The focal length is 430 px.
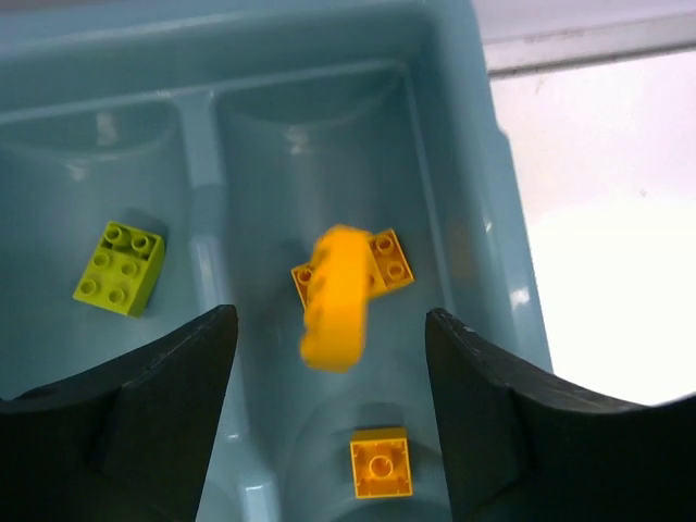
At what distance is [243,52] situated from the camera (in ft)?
0.652

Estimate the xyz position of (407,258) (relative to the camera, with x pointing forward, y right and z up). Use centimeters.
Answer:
(24.1, 3.6, 0.5)

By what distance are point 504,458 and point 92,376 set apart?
8.1 cm

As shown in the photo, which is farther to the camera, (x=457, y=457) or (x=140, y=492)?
(x=457, y=457)

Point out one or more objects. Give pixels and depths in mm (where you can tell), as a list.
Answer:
- yellow-orange brick (337, 300)
- tray (491, 164): 179 mm

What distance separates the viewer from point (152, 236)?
0.240 meters

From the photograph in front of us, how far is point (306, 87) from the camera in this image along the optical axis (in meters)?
0.226

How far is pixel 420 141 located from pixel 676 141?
197 millimetres

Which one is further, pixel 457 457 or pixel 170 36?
pixel 170 36

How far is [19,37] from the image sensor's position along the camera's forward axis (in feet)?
0.584

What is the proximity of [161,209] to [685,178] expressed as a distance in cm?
33.6

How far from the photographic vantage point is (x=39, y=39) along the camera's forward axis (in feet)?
0.583

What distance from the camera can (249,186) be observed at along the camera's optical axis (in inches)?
9.51

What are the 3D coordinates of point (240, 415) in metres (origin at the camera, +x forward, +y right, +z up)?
(0.184, -0.045, -0.064)

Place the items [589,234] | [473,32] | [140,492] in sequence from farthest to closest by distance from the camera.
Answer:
[589,234] > [473,32] > [140,492]

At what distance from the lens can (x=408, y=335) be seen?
246 millimetres

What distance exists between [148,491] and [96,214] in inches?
8.14

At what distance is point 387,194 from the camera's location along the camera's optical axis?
9.85 inches
